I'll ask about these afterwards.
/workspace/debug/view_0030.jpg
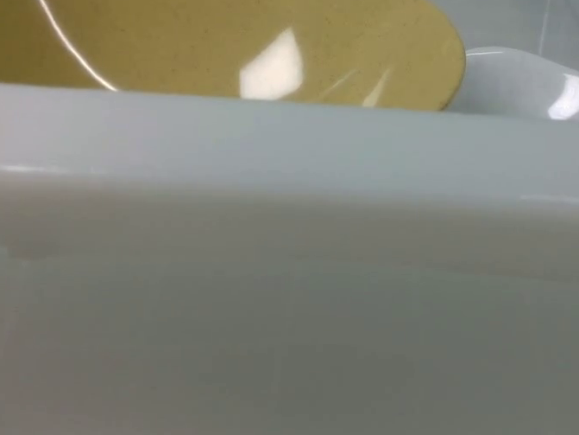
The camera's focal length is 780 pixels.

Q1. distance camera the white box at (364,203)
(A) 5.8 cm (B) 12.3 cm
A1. B

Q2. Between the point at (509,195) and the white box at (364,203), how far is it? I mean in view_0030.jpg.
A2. 2.3 cm

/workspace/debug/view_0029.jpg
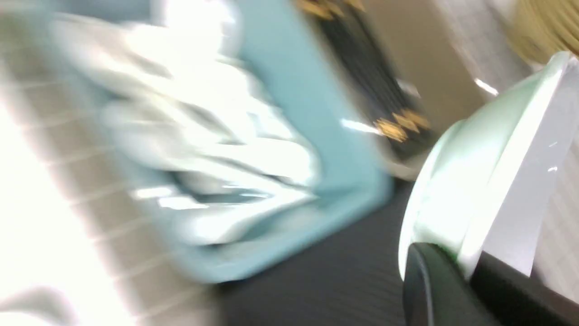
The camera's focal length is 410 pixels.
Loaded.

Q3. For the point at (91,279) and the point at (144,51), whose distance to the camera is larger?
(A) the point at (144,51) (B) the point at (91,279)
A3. A

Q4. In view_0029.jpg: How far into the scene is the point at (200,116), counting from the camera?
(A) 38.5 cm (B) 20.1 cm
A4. A

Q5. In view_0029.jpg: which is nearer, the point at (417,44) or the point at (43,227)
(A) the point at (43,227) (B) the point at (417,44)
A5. A

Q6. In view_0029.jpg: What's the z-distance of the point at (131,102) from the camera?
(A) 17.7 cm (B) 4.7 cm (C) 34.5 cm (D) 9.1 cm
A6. C

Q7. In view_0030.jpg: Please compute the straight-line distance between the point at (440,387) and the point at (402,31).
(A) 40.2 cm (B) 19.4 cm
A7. B

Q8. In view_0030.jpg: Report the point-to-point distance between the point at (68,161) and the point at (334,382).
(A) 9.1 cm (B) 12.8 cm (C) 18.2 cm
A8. A

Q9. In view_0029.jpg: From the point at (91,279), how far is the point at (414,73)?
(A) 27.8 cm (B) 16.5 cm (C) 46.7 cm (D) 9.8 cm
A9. C

